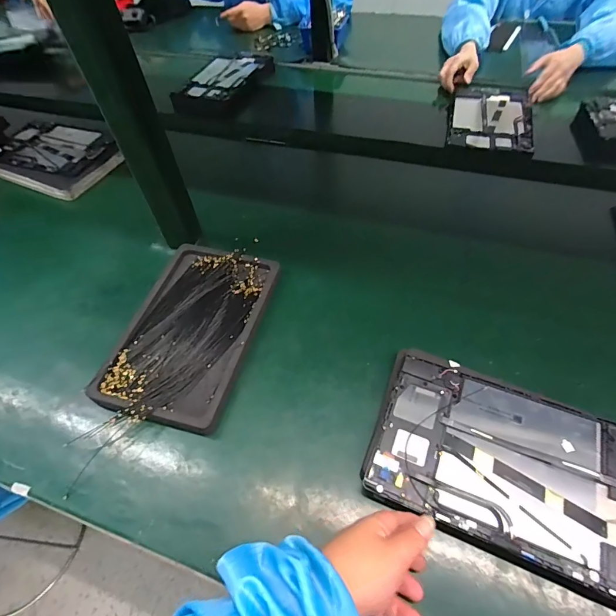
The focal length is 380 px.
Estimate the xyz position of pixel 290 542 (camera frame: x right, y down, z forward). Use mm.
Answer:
(-14, 185, 298)

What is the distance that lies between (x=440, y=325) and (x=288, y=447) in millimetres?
247

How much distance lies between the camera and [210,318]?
0.50 metres

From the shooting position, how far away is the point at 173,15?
1.19 meters

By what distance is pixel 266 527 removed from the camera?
0.36 meters

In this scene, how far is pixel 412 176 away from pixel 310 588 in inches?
24.22

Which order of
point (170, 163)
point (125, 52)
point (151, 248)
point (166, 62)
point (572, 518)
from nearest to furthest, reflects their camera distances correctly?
point (572, 518) < point (125, 52) < point (170, 163) < point (151, 248) < point (166, 62)

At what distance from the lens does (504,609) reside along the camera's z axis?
323mm

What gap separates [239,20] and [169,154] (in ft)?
2.87

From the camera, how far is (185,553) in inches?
13.68

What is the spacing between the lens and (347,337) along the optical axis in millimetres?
496

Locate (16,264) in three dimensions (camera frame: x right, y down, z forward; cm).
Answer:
(-47.4, -7.1, 61.8)

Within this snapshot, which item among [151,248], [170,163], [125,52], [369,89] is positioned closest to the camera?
[125,52]

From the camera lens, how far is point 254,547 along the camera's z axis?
29.6 centimetres

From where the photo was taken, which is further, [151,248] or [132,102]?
[151,248]

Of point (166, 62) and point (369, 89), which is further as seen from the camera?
point (166, 62)

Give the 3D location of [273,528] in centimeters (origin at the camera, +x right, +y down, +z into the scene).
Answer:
(-3.2, 20.7, 35.6)

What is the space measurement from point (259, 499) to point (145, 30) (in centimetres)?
141.0

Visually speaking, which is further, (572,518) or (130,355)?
(130,355)

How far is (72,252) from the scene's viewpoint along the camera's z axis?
630 millimetres

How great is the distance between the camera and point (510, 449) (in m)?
0.37

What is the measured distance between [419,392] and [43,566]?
1.17m

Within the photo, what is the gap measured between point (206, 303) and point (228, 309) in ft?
0.11
